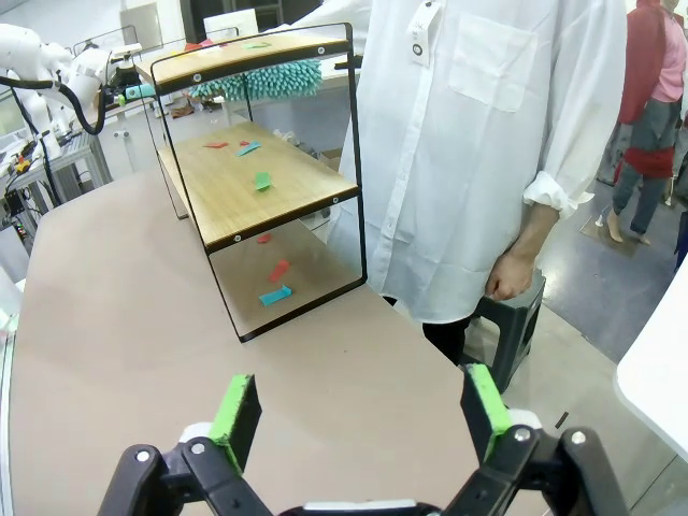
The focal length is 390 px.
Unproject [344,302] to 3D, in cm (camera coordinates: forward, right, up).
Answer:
(55.1, -0.1, -5.1)

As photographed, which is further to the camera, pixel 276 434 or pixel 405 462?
pixel 276 434

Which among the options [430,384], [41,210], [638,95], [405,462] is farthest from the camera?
[41,210]

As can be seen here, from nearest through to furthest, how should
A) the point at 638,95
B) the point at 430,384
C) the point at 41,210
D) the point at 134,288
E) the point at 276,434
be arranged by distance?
1. the point at 276,434
2. the point at 430,384
3. the point at 134,288
4. the point at 638,95
5. the point at 41,210

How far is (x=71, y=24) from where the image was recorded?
370.4cm

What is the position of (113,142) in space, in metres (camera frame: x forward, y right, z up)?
(3.447, -2.449, 1.313)

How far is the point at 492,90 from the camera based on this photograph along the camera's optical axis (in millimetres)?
438

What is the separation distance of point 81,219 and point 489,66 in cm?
96.9

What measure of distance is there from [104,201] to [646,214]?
8.541ft

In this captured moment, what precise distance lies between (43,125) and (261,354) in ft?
7.297

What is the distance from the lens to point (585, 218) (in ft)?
6.947

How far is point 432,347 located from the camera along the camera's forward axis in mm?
474

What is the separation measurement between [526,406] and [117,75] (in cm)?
162.8

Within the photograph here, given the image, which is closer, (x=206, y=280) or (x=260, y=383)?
(x=260, y=383)

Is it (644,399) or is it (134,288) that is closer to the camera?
(644,399)

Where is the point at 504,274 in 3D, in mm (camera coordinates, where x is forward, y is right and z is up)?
(577, 251, -13)

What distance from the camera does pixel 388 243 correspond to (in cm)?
63.8

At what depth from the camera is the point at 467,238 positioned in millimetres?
560

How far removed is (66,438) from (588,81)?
811 millimetres

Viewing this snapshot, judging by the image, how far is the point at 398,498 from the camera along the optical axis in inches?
12.98

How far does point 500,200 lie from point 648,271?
1.875m

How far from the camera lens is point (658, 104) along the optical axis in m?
1.357

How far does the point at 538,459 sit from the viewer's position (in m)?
0.086
